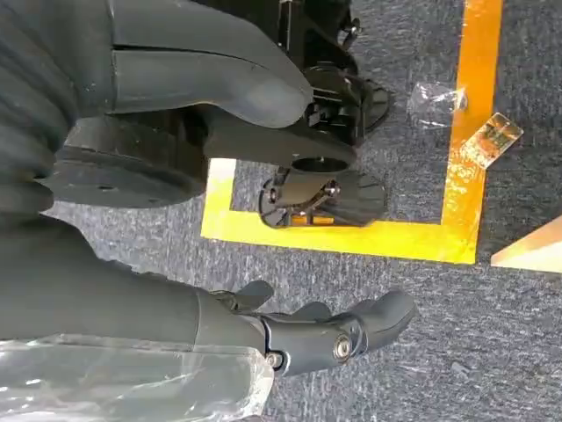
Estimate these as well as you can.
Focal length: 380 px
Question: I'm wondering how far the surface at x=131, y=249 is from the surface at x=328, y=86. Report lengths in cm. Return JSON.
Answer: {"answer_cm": 72.2}

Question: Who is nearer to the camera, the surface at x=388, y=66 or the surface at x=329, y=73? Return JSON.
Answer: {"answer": "surface at x=329, y=73"}

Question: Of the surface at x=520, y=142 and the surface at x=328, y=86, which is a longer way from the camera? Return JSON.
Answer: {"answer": "surface at x=520, y=142"}

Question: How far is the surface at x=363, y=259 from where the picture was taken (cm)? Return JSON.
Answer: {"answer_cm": 64.1}

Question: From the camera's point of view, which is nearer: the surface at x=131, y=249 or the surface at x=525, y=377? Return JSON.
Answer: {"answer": "surface at x=525, y=377"}

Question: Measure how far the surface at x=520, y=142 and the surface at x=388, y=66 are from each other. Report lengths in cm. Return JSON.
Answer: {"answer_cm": 26.0}

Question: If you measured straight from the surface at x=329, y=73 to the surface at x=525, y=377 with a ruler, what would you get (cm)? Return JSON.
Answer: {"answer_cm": 52.8}

